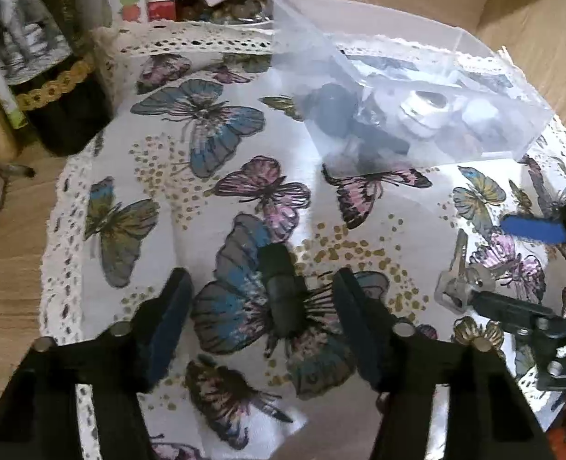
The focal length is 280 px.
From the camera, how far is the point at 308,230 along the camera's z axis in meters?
0.149

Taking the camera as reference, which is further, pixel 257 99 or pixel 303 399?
pixel 257 99

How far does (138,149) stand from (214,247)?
0.087 m

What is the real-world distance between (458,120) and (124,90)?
25.7 centimetres

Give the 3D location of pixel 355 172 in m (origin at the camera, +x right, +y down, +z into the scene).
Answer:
(0.045, -0.035, 0.170)

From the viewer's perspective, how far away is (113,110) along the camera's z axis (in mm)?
180

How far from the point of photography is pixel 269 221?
0.148 metres

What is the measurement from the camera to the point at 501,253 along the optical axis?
161 millimetres

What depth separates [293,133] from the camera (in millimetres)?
185

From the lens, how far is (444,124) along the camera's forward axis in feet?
0.481

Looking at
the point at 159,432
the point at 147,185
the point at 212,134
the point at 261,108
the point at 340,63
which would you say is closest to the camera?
the point at 159,432

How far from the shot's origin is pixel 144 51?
0.182 m

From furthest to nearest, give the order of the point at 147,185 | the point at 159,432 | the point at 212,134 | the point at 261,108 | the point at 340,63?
the point at 261,108 → the point at 212,134 → the point at 147,185 → the point at 340,63 → the point at 159,432

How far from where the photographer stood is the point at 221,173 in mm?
160

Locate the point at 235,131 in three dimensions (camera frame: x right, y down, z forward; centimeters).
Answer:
(-3.1, -6.4, 17.6)

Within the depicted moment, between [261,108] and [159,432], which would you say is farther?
[261,108]

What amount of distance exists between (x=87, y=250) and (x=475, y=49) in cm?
41.8

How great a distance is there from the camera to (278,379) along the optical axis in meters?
0.111

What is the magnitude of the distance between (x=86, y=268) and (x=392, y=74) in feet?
1.070

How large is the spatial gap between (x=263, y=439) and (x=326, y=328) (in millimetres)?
59

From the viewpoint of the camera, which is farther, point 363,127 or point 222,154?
point 222,154

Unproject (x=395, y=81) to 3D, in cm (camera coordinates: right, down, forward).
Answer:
(5.4, -6.7, 11.1)

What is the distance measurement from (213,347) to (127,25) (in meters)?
0.232
